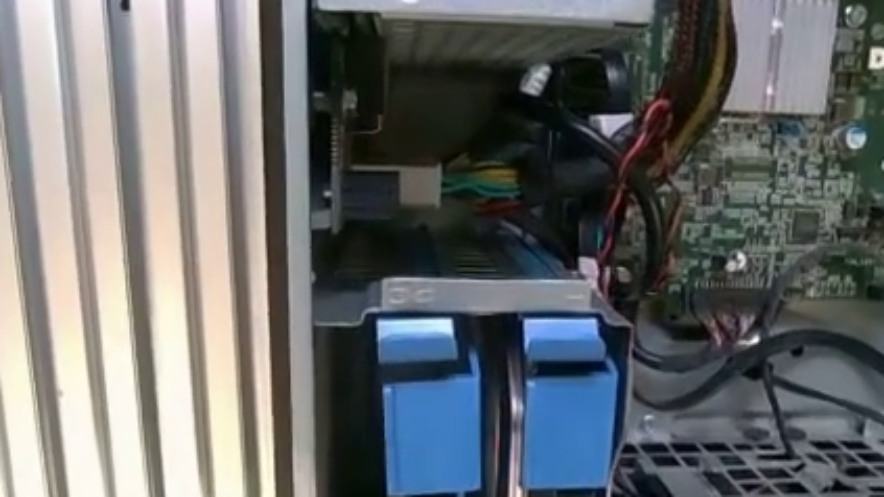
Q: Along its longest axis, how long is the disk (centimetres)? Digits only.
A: 3.9
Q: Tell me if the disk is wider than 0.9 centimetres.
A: Yes
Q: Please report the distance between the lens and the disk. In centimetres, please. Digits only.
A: 17.9
